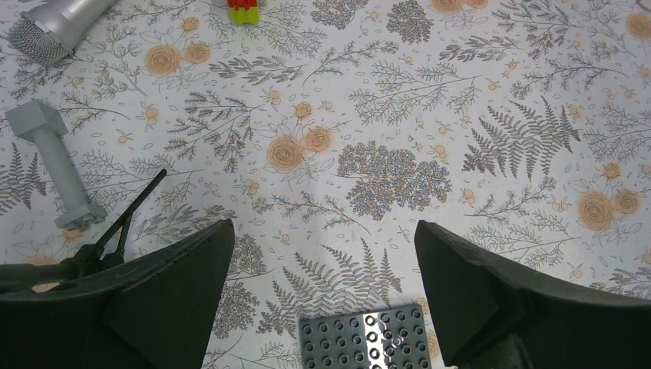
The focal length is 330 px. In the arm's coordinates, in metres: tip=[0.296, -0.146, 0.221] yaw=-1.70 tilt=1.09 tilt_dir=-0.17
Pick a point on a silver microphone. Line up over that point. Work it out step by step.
Silver microphone: pixel (46, 32)
Spot straight below the gripper: (309, 247)
Error right in the image ≈ -0.274 m
Error up in the image ≈ 0.214 m
Image right, in the arm's axes = (cos(yaw), sin(yaw)) = (cos(-1.70), sin(-1.70)) = (-0.129, -0.992)
Image up, in the arm's axes = (-sin(yaw), cos(yaw)) = (0.992, -0.129)
Move = error right × image right + error up × image up = -0.274 × (-0.129, -0.992) + 0.214 × (0.992, -0.129) = (0.248, 0.244) m
New position = tip + move = (0.296, -0.146) + (0.248, 0.244) = (0.544, 0.098) m
Length of the move = √(0.248² + 0.244²) = 0.348 m
Lined up already (within 0.02 m)? 0.348 ≥ 0.02, so no
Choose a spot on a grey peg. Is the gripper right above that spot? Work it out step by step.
Grey peg: pixel (34, 119)
Spot straight below the gripper: (309, 247)
Error right in the image ≈ -0.278 m
Error up in the image ≈ 0.123 m
Image right, in the arm's axes = (cos(yaw), sin(yaw)) = (cos(-1.70), sin(-1.70)) = (-0.129, -0.992)
Image up, in the arm's axes = (-sin(yaw), cos(yaw)) = (0.992, -0.129)
Move = error right × image right + error up × image up = -0.278 × (-0.129, -0.992) + 0.123 × (0.992, -0.129) = (0.158, 0.260) m
New position = tip + move = (0.296, -0.146) + (0.158, 0.260) = (0.454, 0.114) m
Length of the move = √(0.158² + 0.260²) = 0.304 m
Lined up (within 0.02 m)? 0.304 ≥ 0.02, so no
